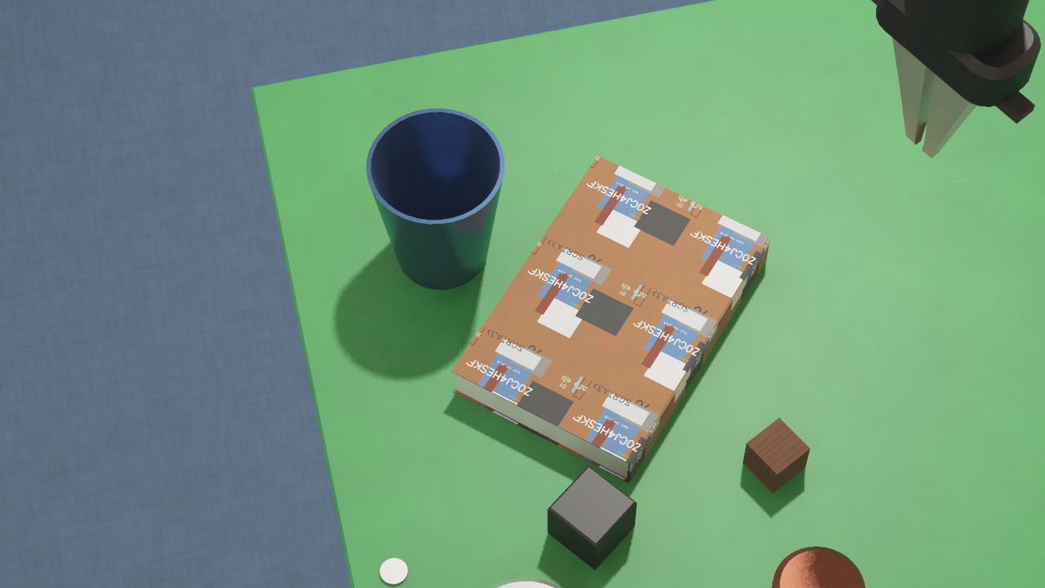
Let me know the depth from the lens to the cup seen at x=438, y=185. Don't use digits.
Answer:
one hundred forty-seven centimetres
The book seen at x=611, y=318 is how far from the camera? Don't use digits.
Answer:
one hundred forty-two centimetres
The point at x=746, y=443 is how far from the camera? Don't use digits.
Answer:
one hundred thirty-eight centimetres
